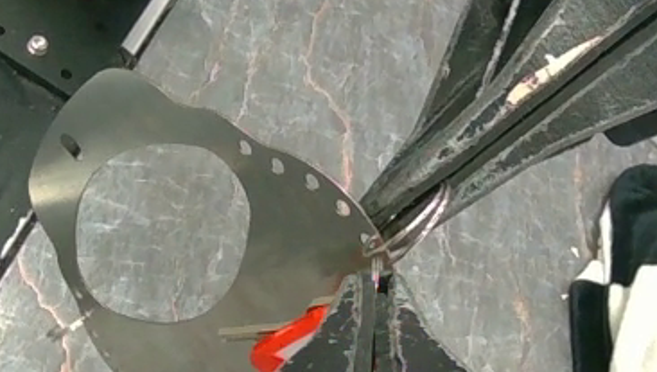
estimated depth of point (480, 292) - 57.1 centimeters.
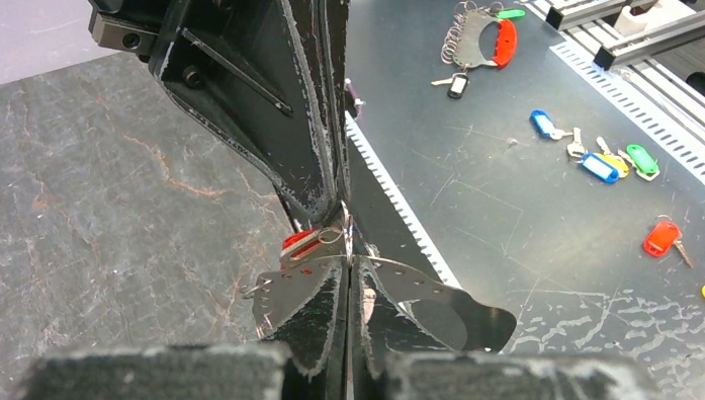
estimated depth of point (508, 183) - 52.4 centimeters.
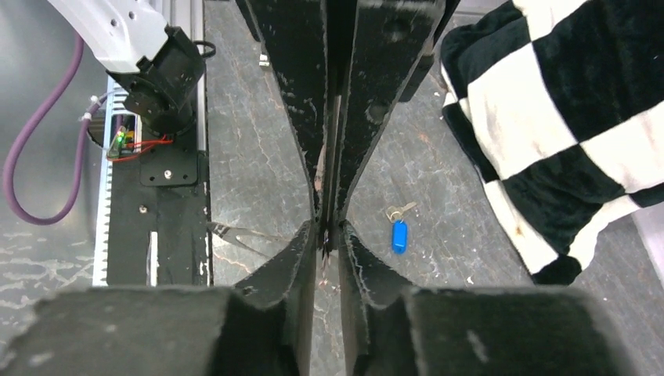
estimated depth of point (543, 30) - 46.3 centimeters.
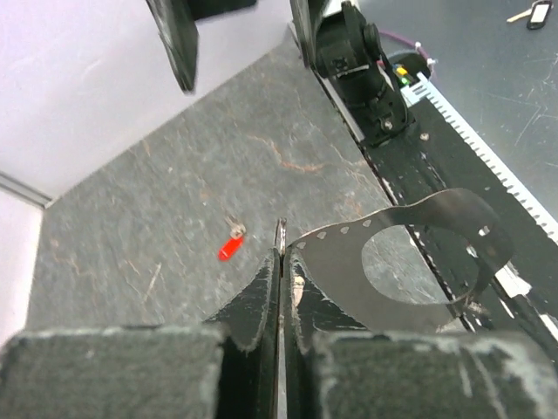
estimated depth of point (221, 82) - 81.2 centimeters.
